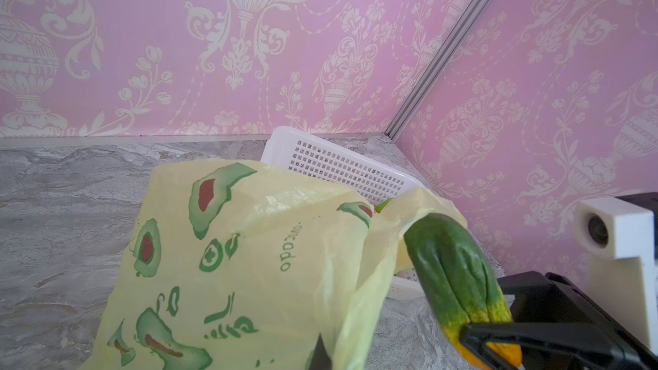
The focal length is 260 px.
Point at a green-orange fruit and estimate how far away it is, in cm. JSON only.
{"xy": [456, 277], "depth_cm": 18.1}
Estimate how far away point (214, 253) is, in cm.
13.3
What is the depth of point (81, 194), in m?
0.361
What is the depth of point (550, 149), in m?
0.646
